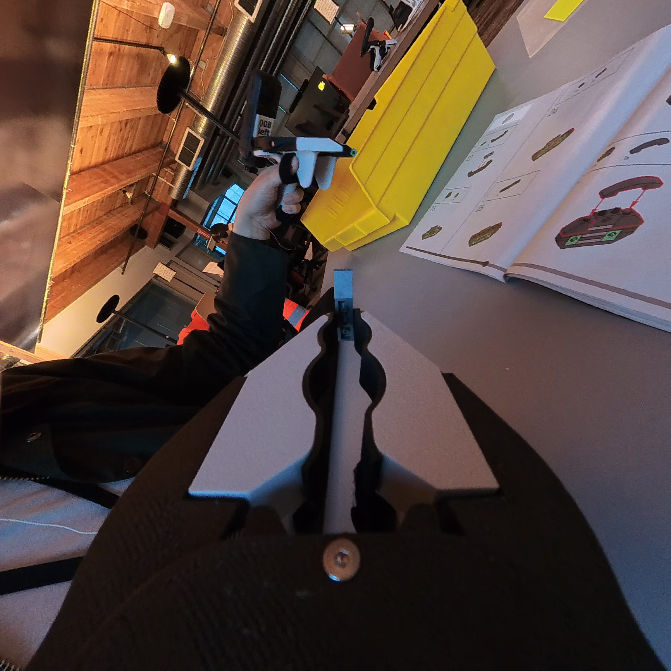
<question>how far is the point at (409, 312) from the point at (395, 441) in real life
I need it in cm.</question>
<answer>22.1</answer>
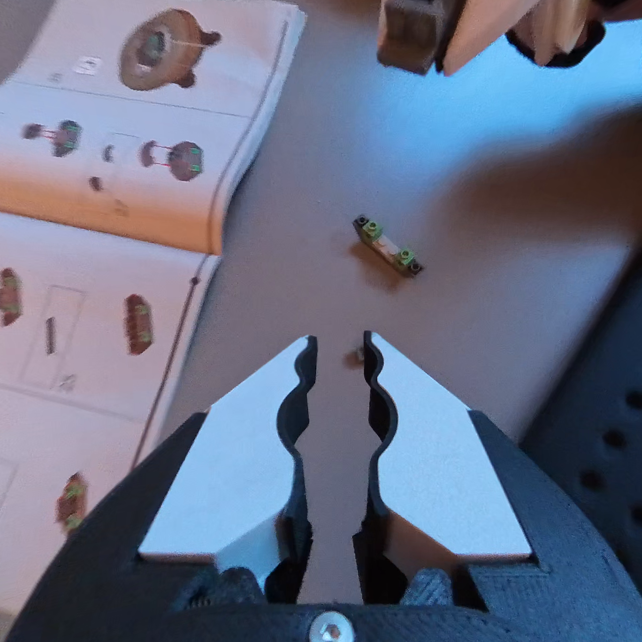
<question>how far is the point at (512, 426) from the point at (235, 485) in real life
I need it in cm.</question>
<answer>15.4</answer>
